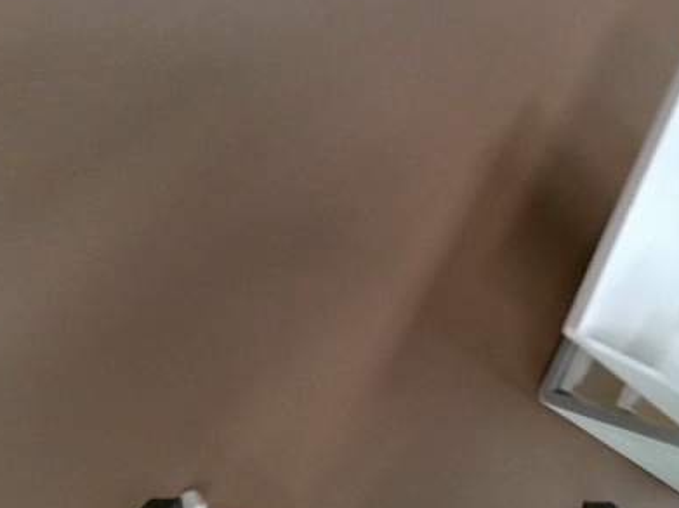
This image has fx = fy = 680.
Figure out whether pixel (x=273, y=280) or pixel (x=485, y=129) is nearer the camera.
pixel (x=273, y=280)
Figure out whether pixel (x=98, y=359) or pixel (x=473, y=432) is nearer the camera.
pixel (x=98, y=359)
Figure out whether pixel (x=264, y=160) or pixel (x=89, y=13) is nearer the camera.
pixel (x=89, y=13)
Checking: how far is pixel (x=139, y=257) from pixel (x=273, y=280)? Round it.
roughly 9 cm
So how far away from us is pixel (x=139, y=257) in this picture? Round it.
roughly 42 cm
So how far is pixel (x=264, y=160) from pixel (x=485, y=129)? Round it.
roughly 19 cm
